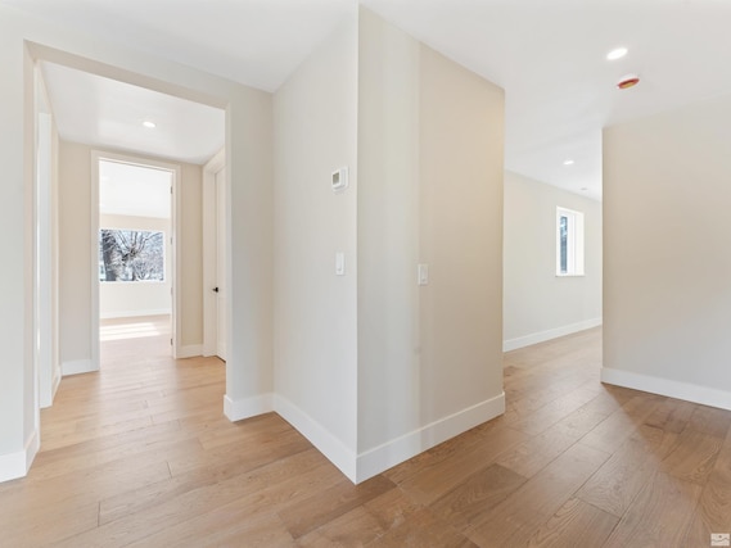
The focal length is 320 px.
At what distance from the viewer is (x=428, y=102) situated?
6.57 ft

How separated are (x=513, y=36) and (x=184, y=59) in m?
2.10

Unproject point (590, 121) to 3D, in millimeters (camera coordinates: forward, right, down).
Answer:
(3169, 2151, -1469)

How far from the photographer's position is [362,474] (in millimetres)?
1701

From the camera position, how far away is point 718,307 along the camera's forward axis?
2.76 meters

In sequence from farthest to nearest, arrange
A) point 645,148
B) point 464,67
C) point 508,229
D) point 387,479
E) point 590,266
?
point 590,266 > point 508,229 > point 645,148 > point 464,67 > point 387,479

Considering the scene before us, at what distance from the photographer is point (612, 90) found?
2.62 meters

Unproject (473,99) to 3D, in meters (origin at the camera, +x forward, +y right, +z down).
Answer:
(2.30, 0.76, -1.24)

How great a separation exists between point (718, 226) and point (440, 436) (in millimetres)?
2899

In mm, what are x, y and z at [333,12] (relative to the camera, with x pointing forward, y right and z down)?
(1710, -177, -1409)

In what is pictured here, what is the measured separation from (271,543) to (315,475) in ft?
1.49

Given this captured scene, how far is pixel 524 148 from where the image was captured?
3780 mm

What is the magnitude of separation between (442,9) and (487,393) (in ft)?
8.10

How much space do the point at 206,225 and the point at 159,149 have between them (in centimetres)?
100

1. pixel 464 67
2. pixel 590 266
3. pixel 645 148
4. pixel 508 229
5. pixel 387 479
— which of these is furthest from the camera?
pixel 590 266

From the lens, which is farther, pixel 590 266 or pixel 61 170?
pixel 590 266

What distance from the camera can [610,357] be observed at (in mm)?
3331

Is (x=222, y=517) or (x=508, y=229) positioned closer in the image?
(x=222, y=517)

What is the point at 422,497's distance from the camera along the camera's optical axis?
159cm

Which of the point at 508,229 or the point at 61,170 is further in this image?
the point at 508,229

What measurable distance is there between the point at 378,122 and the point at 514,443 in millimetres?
2154

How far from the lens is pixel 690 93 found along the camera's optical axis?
2693 mm

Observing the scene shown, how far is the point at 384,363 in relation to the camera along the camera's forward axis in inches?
71.3
